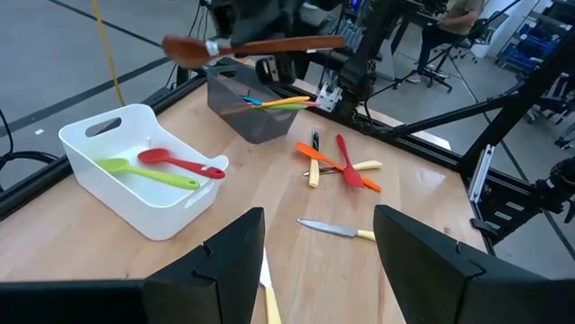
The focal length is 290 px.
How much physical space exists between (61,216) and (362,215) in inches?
18.34

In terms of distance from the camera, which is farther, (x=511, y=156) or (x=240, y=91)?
(x=511, y=156)

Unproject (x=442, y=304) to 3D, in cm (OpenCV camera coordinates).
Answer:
(3.5, 3.2, 6.7)

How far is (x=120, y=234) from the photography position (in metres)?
0.378

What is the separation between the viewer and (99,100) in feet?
6.078

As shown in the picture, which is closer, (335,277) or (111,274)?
(111,274)

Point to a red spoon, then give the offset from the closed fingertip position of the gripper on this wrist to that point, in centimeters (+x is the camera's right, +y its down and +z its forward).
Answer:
(180, 162), offset (-17.0, -2.2, 31.4)

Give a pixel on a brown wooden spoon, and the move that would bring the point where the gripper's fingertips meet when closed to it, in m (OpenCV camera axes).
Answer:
(269, 44), offset (-0.031, -0.140, 0.184)

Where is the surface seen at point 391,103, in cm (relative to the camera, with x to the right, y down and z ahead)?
(109.5, -65.3, 312.7)

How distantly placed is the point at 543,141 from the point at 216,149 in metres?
4.631

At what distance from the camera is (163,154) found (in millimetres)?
457

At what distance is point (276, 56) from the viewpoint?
390 mm

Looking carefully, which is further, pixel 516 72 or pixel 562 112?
pixel 516 72

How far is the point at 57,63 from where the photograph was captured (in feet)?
6.563

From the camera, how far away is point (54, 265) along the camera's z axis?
1.077 ft

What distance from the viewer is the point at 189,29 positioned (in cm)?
305.2

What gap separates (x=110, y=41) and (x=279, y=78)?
2668mm

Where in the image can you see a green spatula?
[153,175]

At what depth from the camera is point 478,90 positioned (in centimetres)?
403.7

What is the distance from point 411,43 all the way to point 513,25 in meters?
1.906
